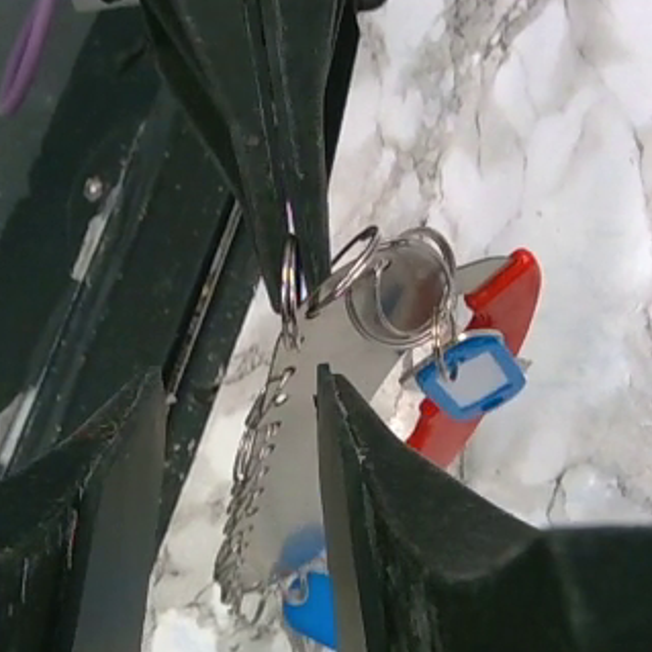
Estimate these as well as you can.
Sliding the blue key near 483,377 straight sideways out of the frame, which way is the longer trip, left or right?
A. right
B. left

B.

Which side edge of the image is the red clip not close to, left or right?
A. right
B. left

B.

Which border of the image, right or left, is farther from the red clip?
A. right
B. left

B.

